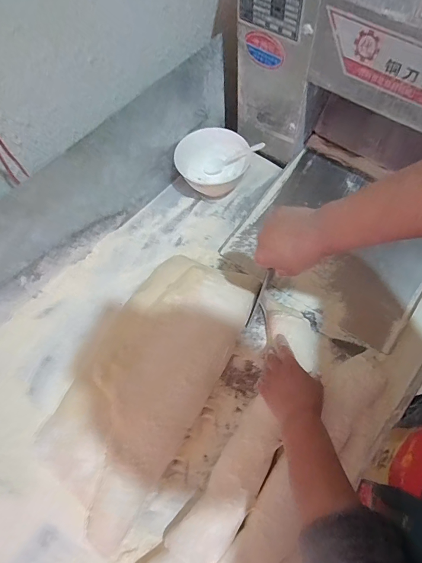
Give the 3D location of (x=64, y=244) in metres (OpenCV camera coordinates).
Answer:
(-0.251, -0.056, 0.620)

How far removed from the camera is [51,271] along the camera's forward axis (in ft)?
2.054

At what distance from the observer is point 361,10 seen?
483 mm

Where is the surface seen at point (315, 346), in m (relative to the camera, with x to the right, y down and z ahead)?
(0.183, 0.117, 0.556)

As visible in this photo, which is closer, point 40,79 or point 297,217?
point 297,217

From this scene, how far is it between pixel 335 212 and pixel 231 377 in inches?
12.75

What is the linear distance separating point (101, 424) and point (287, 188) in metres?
0.566

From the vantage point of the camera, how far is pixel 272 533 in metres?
0.399

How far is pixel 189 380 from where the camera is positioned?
484mm

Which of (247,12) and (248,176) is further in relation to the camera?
(248,176)

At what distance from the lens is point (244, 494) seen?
16.58 inches

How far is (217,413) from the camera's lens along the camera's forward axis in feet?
1.710

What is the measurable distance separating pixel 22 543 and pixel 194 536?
25.4 centimetres

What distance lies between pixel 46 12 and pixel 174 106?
22.0 centimetres

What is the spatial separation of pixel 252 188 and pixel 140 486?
0.593 m

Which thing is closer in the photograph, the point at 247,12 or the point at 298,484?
the point at 298,484

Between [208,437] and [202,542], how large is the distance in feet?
0.466

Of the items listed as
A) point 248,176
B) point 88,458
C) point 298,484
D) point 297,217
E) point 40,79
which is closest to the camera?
point 298,484

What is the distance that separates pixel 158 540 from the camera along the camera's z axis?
440mm

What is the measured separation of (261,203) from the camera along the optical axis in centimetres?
71.2

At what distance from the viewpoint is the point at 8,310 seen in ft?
1.968

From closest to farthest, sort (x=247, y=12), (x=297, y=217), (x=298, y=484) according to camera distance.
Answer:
(x=298, y=484) < (x=297, y=217) < (x=247, y=12)

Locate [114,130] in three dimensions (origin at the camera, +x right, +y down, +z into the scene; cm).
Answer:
(-14.6, -22.8, 57.7)
